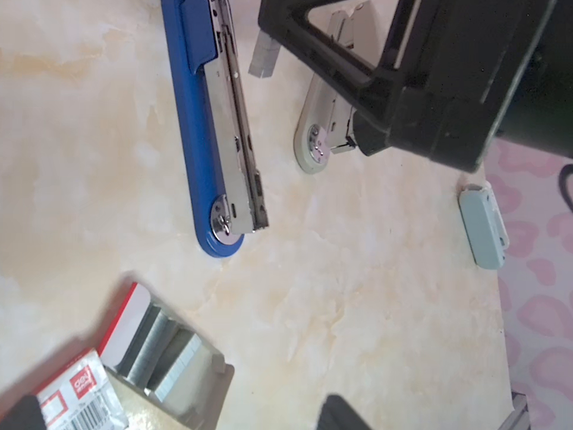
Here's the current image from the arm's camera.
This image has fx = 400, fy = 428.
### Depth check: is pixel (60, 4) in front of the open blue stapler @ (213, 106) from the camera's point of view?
yep

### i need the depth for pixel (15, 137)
Its depth is about 151mm.

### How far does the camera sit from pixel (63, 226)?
About 167mm.

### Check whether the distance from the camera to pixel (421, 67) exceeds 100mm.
yep

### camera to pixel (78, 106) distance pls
175mm.

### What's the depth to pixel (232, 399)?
About 249mm from the camera.

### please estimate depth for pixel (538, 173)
I'd estimate 710mm.

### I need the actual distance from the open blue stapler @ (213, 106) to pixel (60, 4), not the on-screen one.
94mm

